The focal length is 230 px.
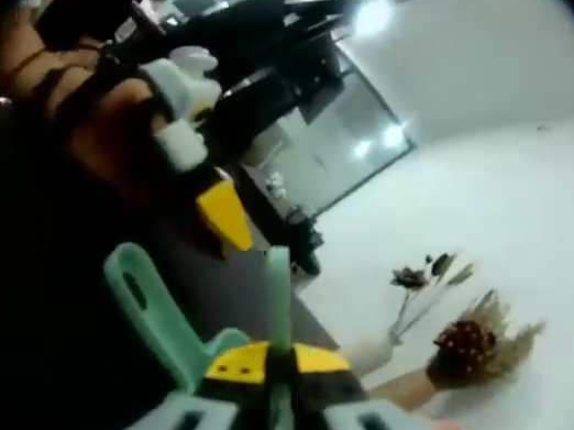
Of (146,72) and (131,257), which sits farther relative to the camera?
(146,72)

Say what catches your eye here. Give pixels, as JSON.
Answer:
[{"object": "thin teal broom handle", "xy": [277, 300]}]

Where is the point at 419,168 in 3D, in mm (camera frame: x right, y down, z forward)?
(1009, -371, 1535)

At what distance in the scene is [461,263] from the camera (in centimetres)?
54.1

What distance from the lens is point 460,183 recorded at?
3.043 ft

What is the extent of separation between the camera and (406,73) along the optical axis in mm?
1565

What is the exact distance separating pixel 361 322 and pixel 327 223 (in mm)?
1290

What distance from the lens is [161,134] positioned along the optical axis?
11.8 centimetres

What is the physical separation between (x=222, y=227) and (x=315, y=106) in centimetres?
109.3

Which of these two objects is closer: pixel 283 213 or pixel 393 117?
pixel 283 213

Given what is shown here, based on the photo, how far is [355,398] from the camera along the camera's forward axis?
0.187 feet

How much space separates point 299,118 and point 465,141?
1.55 metres

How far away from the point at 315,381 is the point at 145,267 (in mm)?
98

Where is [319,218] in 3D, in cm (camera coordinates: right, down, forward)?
(31.8, 3.1, 224.9)

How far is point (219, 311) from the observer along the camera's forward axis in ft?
0.68

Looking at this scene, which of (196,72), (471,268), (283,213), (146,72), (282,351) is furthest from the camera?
(283,213)

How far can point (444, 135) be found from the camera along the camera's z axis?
167.8 cm

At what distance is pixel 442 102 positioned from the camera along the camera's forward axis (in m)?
1.44
